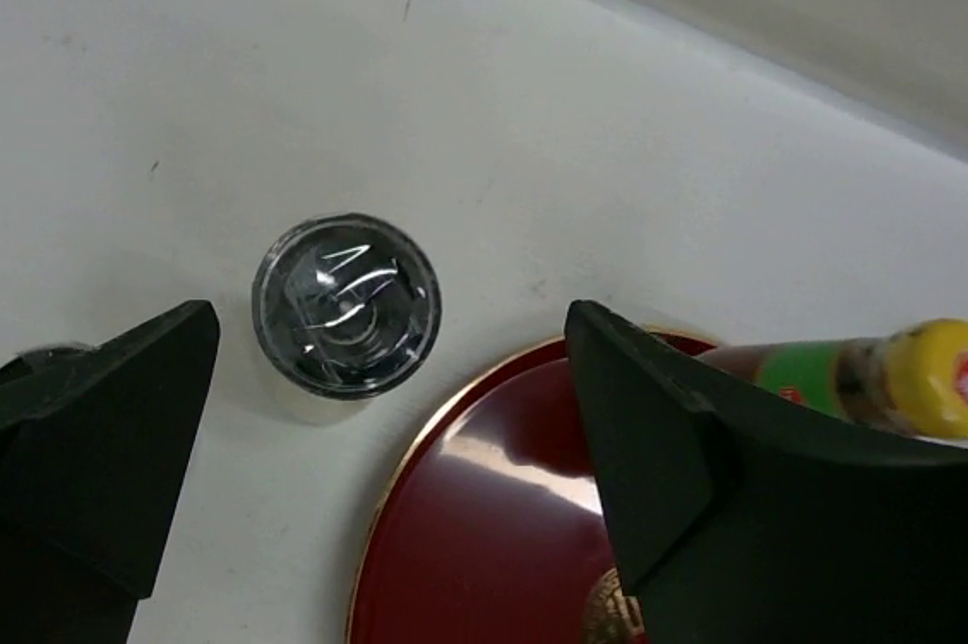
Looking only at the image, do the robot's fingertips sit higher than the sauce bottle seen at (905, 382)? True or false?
True.
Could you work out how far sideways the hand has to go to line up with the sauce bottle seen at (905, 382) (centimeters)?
The sideways correction needed to align the end effector with the sauce bottle seen at (905, 382) is 14.4 cm to the right.
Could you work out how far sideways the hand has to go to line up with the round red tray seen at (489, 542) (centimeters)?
The sideways correction needed to align the end effector with the round red tray is 4.3 cm to the right.
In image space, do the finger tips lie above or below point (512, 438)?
The finger tips appear above point (512, 438) in the picture.
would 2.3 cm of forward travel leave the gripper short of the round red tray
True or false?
false
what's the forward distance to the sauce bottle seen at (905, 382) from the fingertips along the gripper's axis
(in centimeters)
Projected onto the approach axis, the distance from the fingertips to the sauce bottle seen at (905, 382) comes to 0.5 cm.
